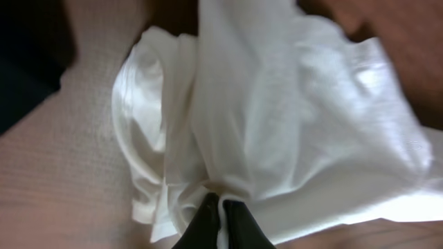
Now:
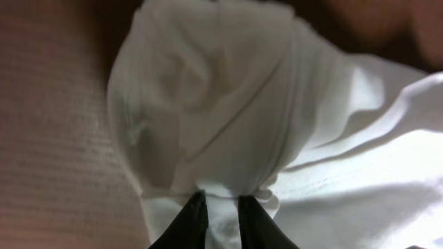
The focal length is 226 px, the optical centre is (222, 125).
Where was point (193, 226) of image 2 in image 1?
on the gripper
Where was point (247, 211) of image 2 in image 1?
on the gripper
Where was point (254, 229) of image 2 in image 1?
on the gripper
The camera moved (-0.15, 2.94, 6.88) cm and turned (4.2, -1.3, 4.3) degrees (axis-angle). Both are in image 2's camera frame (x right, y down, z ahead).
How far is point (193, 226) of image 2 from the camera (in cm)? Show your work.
Match in image 1: it moves with the camera, so can't triangulate
Depth ≈ 6.7 cm
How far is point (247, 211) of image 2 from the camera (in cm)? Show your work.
Match in image 1: it moves with the camera, so can't triangulate
Depth ≈ 7.5 cm
